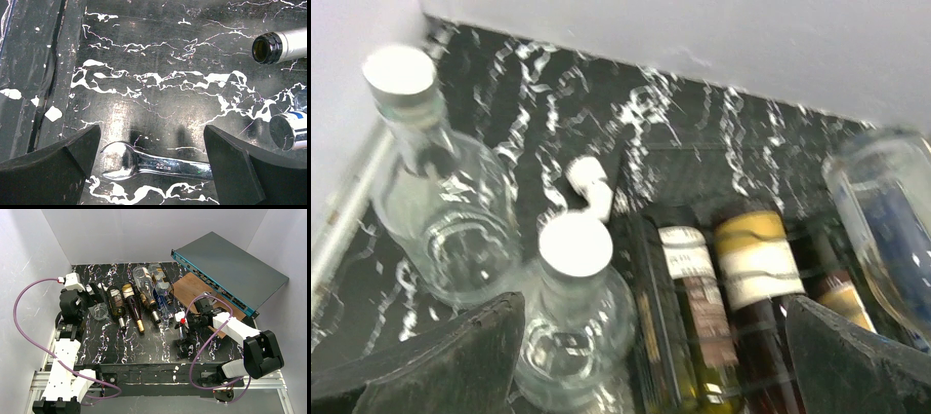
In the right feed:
how far forward must the claw go to be level with the cream-labelled bottle at (757,269)
(in inches) 6.6 inches
From the wrist camera, does the cream-labelled bottle at (757,269) show up left or right of the gripper? Right
